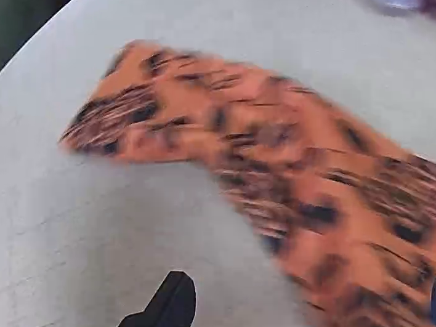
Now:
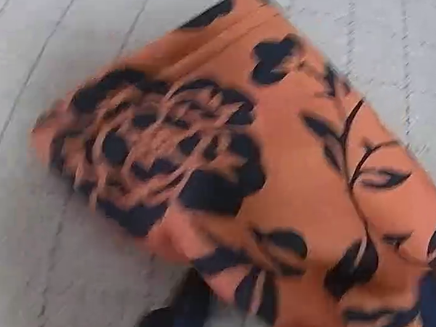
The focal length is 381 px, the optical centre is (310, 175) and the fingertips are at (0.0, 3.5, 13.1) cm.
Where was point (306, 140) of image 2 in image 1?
[183, 84]
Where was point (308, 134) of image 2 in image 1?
[184, 82]
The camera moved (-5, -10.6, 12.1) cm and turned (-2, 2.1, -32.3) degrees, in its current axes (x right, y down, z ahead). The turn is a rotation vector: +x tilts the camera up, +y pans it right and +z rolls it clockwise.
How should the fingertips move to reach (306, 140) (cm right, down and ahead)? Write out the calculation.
Same point in image 1: (183, 84)
Lens distortion: too large to triangulate
Depth ≈ 13.6 cm
Right of the camera = (x - centre x) × depth / focal length = (306 - 310) × 13.6 / 381 = -0.1 cm
Down from the camera = (y - centre y) × depth / focal length = (140 - 175) × 13.6 / 381 = -1.2 cm
Offset = (right, down, depth) - fingertips = (-0.1, -1.2, 13.6) - (0.0, 3.5, 13.1) = (-0.1, -4.7, 0.5) cm
Would the fingertips close on that exact spot? no
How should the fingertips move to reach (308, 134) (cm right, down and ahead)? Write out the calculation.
Same point in image 1: (184, 82)
Lens distortion: too large to triangulate
Depth ≈ 13.7 cm
Right of the camera = (x - centre x) × depth / focal length = (308 - 310) × 13.7 / 381 = -0.1 cm
Down from the camera = (y - centre y) × depth / focal length = (134 - 175) × 13.7 / 381 = -1.5 cm
Offset = (right, down, depth) - fingertips = (-0.1, -1.5, 13.7) - (0.0, 3.5, 13.1) = (-0.1, -5.0, 0.6) cm
Would the fingertips close on that exact spot? no
